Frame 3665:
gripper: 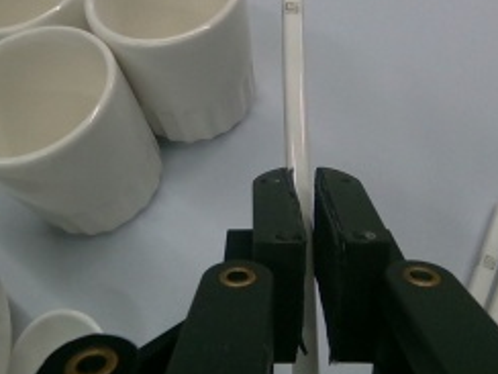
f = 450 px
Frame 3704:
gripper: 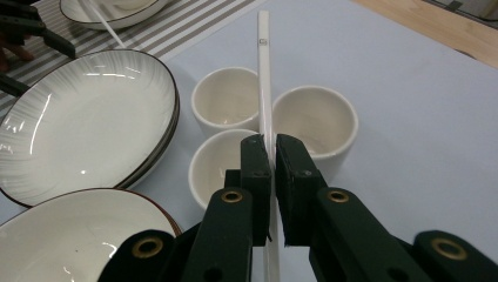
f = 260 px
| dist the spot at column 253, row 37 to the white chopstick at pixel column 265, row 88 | 22.9 centimetres. |
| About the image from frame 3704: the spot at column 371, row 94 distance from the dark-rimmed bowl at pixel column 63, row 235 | 29.1 centimetres. |
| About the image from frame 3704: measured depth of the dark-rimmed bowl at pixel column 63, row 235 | 16.7 centimetres. |
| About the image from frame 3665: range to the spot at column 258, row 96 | 23.2 centimetres. |
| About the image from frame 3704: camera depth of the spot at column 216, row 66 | 31.4 centimetres. |
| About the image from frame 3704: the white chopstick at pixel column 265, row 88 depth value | 13.2 centimetres. |
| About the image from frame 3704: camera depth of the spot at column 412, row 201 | 20.9 centimetres. |
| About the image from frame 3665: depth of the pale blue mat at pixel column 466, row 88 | 22.0 centimetres. |
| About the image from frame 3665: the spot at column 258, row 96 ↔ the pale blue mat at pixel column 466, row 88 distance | 10.6 centimetres. |
